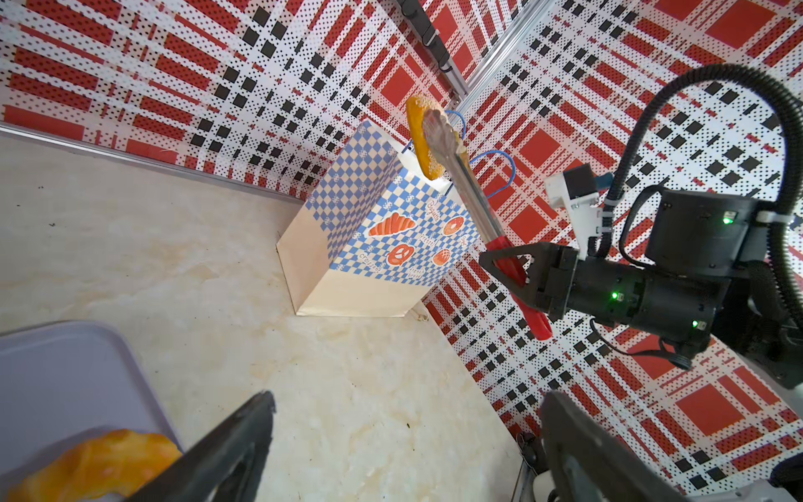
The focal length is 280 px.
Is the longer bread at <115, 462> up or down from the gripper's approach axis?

down

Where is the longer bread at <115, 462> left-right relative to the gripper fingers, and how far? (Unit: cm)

21.2 cm to the left

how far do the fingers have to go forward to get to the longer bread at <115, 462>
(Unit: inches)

2.3 in

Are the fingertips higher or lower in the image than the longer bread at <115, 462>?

higher

